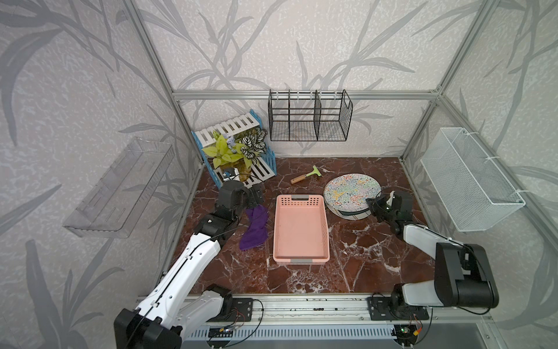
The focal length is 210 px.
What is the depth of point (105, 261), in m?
0.65
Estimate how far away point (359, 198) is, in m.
0.95
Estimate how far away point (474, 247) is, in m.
0.47
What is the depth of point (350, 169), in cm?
117.9
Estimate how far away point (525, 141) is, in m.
0.63
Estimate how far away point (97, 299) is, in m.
0.62
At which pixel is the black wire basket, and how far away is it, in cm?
(293, 116), 107.6 cm
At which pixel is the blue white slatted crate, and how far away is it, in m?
(202, 137), 0.926 m
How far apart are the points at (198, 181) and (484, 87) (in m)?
1.29
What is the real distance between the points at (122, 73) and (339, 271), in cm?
104.6
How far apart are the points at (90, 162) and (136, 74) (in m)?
0.37
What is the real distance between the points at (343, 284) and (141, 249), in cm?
77.1
